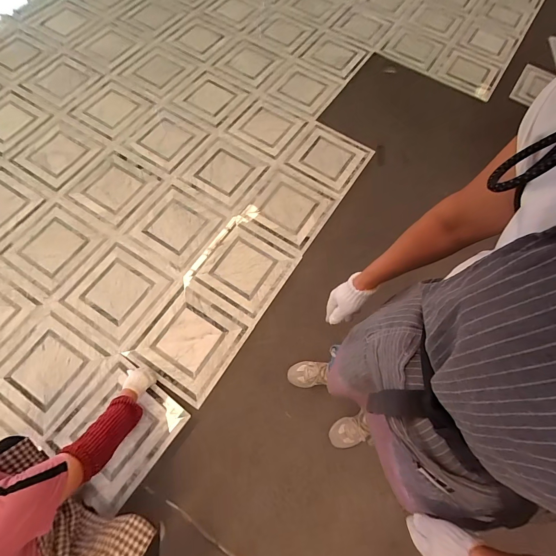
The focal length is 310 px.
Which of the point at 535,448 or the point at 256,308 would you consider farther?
the point at 256,308

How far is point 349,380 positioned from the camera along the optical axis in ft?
2.203

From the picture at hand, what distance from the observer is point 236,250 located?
4.713 feet

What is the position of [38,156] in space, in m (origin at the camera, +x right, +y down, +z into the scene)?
(-1.257, -0.635, 1.626)

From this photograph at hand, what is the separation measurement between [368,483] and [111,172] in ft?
5.974

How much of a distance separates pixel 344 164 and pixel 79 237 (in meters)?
1.344

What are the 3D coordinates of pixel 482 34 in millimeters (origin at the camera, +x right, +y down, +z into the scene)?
(1312, -1557, 1989)

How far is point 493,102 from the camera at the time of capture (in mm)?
1827

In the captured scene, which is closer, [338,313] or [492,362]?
[492,362]

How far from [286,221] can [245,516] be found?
47.29 inches

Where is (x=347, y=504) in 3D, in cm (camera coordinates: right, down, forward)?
(25.1, 82.2, 112.6)

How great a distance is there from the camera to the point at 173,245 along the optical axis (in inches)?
58.22

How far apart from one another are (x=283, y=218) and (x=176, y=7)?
159.3 cm

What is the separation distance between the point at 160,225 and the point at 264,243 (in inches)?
19.98

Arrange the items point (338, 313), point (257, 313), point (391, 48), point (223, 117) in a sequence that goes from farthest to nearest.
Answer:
point (391, 48) → point (223, 117) → point (257, 313) → point (338, 313)

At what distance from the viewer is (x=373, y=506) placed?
1.125 m

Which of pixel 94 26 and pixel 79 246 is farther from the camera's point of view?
pixel 94 26

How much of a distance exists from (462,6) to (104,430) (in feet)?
10.039

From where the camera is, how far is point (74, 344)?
4.217ft

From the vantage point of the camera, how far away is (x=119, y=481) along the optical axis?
1079mm

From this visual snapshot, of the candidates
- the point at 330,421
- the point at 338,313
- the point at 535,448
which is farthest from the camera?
the point at 330,421

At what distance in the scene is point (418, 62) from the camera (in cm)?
184.6

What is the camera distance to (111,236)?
1.468 meters
